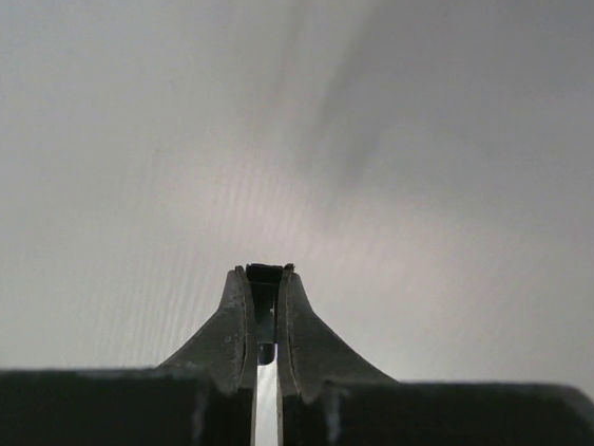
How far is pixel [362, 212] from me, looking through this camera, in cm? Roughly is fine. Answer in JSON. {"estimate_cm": 18}
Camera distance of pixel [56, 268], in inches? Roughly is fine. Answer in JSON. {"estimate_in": 9}
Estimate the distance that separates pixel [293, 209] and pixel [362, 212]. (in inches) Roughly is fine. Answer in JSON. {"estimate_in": 1}
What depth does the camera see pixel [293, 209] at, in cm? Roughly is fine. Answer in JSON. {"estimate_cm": 18}
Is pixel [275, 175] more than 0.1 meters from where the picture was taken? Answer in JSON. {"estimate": true}
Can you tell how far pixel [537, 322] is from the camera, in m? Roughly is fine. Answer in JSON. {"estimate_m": 0.18}
